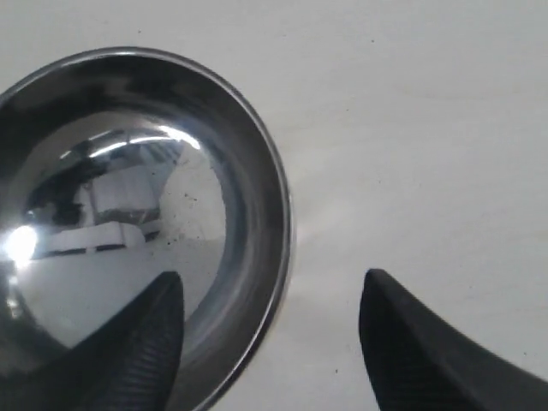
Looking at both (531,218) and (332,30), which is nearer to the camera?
(531,218)

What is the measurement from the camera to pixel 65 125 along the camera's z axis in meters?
0.175

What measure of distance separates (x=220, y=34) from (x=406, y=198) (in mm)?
131

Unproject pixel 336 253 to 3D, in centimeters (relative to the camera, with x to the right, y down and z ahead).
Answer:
(2.8, 2.9, 18.7)

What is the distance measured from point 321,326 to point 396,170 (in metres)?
0.077

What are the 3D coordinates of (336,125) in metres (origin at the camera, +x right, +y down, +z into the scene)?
(0.031, -0.030, 0.204)

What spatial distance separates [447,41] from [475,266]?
10.7 cm

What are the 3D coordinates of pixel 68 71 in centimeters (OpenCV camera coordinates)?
(-7.6, -4.3, 15.8)

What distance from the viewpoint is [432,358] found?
74 millimetres

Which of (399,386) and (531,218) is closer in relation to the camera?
(399,386)

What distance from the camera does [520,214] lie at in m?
0.178

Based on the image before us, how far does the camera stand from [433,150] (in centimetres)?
19.2

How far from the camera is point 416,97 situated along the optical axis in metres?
0.200

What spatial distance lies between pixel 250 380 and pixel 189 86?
0.124m

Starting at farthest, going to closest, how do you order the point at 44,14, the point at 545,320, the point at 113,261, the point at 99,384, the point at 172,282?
the point at 44,14, the point at 113,261, the point at 545,320, the point at 172,282, the point at 99,384

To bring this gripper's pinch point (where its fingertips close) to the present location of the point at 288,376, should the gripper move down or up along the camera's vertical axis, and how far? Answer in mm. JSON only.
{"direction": "down", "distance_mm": 47}

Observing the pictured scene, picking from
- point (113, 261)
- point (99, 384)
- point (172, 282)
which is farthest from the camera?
point (113, 261)

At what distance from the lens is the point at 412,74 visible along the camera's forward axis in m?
0.204

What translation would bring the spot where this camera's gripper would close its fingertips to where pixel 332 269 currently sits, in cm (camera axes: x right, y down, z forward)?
(2.7, 0.4, 6.6)

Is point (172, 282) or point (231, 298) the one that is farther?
point (231, 298)

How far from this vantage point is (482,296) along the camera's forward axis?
0.566 feet

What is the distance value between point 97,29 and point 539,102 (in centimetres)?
23.3

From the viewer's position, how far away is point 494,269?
0.174 metres

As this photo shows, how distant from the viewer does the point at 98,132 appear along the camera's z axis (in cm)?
18.1

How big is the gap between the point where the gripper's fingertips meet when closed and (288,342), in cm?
7.0

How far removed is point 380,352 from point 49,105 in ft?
0.494

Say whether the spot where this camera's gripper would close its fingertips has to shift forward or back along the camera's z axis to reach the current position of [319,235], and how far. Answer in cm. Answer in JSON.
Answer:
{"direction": "forward", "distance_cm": 7.1}
